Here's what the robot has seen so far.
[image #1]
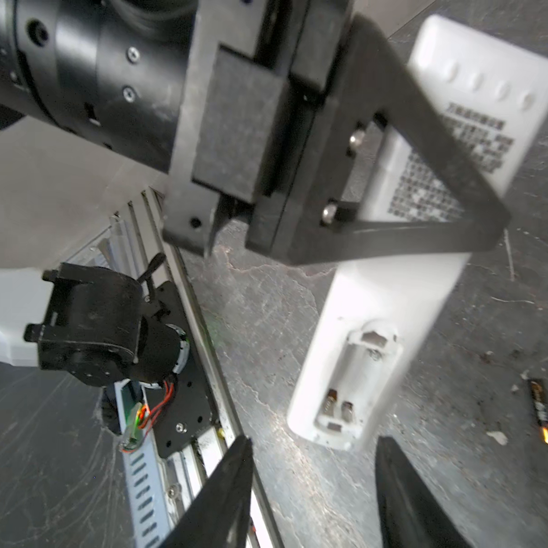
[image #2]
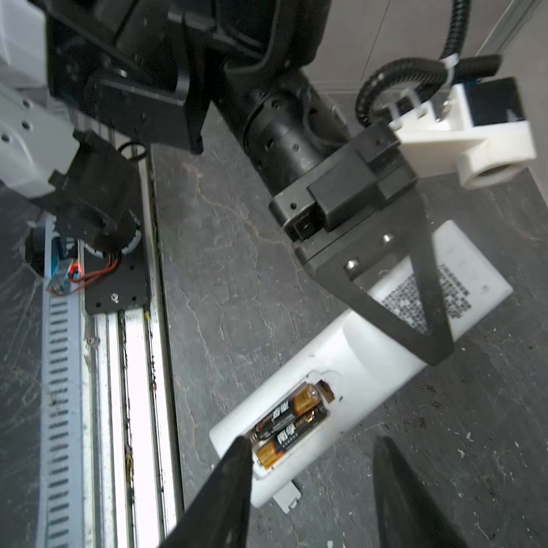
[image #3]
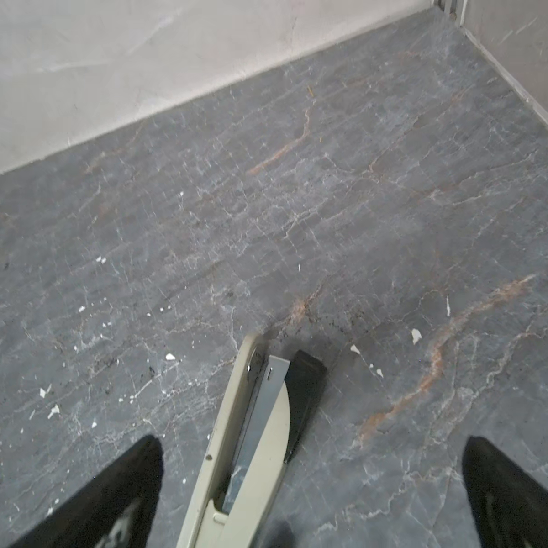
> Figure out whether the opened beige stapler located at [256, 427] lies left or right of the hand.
Left.
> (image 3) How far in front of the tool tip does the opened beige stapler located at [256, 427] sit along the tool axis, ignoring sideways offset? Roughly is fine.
The opened beige stapler located at [256, 427]: 0.08 meters.
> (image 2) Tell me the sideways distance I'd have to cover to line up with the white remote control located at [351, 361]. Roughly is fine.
About 0.02 meters right.
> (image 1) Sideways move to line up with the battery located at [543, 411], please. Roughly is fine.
Estimate: 0.18 meters right.
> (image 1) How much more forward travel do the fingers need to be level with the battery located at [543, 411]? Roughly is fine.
Estimated 0.10 meters.
